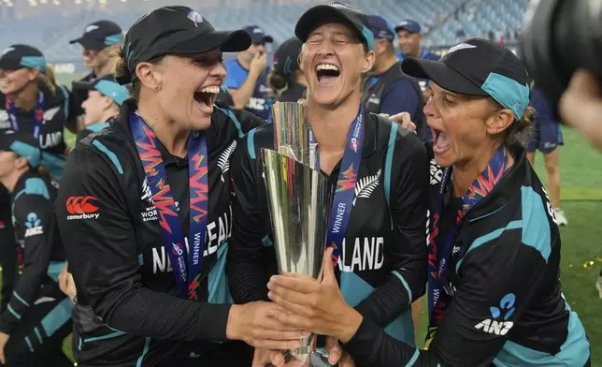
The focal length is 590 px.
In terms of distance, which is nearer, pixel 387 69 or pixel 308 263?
pixel 308 263

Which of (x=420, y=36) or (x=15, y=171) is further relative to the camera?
(x=420, y=36)

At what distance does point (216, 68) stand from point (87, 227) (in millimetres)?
632

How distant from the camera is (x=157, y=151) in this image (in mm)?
1812

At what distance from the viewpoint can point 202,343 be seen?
78.5 inches

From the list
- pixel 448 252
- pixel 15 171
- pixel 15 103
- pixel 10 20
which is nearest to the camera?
pixel 448 252

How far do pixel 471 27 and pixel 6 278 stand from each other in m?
22.4

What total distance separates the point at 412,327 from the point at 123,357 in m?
0.97

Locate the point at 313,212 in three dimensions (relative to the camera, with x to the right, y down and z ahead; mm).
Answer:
(32, 73, 1507)

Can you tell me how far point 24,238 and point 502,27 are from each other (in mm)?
22101

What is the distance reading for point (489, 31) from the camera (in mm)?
21797

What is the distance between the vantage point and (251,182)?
6.30 feet

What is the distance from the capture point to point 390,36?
4914 millimetres

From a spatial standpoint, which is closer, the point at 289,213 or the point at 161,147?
the point at 289,213

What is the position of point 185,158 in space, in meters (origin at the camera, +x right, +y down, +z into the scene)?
(-0.38, -0.08, 1.92)

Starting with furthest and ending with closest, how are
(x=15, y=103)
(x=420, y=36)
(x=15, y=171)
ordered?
(x=420, y=36)
(x=15, y=103)
(x=15, y=171)

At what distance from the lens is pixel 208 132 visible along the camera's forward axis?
6.60 feet

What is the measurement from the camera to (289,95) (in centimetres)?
490

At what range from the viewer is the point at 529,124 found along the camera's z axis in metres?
1.94

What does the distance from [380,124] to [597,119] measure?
1291mm

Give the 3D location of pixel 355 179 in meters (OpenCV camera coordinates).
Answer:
(0.17, -0.01, 1.82)

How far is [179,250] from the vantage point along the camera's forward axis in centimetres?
182

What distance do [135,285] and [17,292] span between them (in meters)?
1.42
